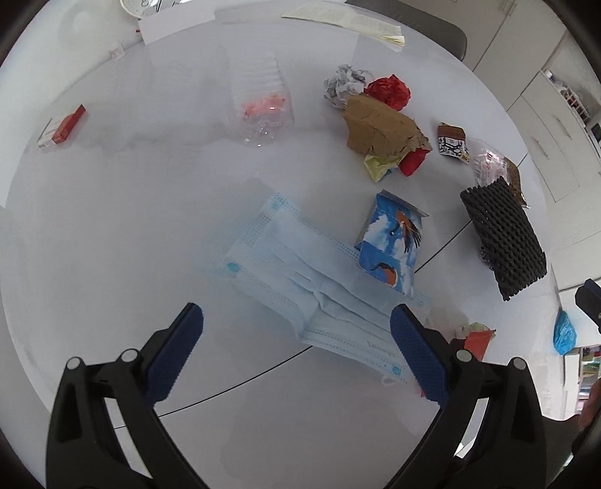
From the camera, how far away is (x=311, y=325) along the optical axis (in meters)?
0.16

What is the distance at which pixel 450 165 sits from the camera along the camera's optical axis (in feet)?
0.73

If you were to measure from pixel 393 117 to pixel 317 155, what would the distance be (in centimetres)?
7.9

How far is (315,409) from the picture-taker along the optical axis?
14.1 centimetres

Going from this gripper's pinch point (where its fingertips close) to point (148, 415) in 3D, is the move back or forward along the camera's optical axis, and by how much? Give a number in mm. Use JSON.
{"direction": "back", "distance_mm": 91}

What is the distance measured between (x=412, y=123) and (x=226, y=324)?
217mm

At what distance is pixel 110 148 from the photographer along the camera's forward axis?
0.20 m

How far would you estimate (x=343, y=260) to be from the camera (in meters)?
0.18

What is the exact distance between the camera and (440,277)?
178mm

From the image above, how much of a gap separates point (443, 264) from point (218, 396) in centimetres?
22.1

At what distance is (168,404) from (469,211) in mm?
316

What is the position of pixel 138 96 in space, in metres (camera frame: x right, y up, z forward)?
(-0.236, 0.221, 0.231)

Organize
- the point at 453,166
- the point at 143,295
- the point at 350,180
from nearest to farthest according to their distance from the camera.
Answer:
the point at 143,295 → the point at 350,180 → the point at 453,166

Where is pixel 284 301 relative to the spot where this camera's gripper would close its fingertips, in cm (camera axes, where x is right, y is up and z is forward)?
(-0.8, -0.6, 3.4)

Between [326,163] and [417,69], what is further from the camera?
[417,69]

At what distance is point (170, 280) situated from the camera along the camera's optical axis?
162 mm

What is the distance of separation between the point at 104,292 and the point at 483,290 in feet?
1.21

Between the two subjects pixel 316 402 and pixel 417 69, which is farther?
pixel 417 69

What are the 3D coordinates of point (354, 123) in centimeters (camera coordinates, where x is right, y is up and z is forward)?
(5.4, 11.2, 18.9)

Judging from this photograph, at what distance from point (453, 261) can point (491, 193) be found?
8.2 cm

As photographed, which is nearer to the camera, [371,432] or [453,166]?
[371,432]

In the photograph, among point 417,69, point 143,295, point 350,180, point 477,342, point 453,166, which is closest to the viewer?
point 477,342

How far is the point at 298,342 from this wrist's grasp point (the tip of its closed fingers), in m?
0.04

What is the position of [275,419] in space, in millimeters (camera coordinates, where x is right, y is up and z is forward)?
(-16, -131, 137)

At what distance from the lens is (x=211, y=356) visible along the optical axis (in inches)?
5.83

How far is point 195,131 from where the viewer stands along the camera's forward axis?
0.21m

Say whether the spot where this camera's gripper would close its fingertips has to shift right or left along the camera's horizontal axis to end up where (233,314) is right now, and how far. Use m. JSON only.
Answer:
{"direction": "left", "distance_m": 0.045}
